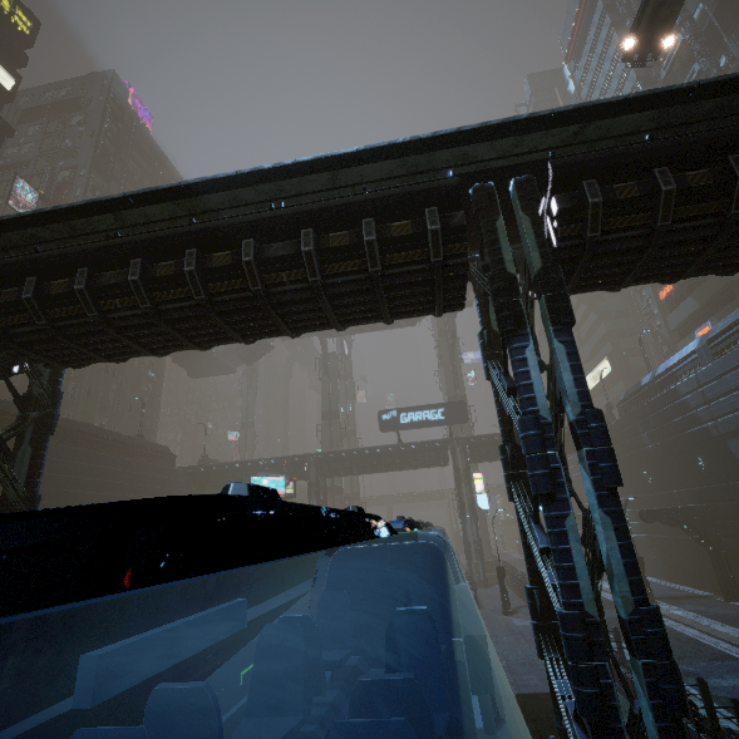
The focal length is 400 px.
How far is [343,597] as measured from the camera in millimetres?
5475

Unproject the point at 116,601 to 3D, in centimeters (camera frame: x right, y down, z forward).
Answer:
(-530, 486, 847)

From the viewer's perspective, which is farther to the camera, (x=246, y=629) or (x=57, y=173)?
(x=57, y=173)

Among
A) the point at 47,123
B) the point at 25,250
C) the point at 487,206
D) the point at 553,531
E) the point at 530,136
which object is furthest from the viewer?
the point at 47,123

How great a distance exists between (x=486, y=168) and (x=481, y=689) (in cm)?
915

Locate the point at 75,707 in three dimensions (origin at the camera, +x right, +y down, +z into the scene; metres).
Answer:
(-1.64, 1.89, 2.26)

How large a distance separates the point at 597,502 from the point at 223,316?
28.4 ft

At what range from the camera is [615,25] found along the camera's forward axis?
43652 millimetres

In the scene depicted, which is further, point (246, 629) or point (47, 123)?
point (47, 123)

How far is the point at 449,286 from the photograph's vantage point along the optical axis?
934 cm

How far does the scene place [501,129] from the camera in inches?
308

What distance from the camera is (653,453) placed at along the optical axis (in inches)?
1087

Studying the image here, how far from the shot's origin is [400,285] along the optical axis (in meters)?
9.23

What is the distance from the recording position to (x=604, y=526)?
20.3 feet

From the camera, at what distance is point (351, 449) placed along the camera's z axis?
36.8 m

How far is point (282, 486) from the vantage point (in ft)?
95.0

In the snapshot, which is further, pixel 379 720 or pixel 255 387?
pixel 255 387

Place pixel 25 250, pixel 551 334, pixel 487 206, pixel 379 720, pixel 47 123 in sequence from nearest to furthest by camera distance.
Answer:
pixel 379 720 < pixel 551 334 < pixel 487 206 < pixel 25 250 < pixel 47 123

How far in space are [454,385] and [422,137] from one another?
41.5 metres

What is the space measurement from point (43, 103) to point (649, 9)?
66015mm

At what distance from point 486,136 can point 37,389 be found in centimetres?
1400

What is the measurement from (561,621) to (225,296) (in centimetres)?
889

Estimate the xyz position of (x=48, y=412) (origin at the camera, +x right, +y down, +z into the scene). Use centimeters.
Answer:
(-932, 124, 1187)
